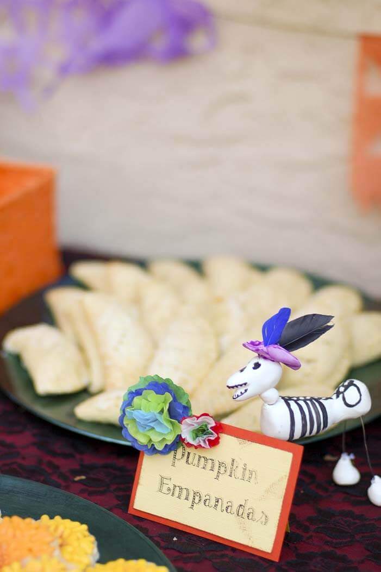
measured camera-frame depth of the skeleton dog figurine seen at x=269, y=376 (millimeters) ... 563
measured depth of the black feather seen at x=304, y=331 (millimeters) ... 555
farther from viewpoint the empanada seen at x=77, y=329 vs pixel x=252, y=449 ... empanada seen at x=77, y=329
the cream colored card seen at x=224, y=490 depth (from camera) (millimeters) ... 578
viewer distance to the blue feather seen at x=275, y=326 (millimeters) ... 557
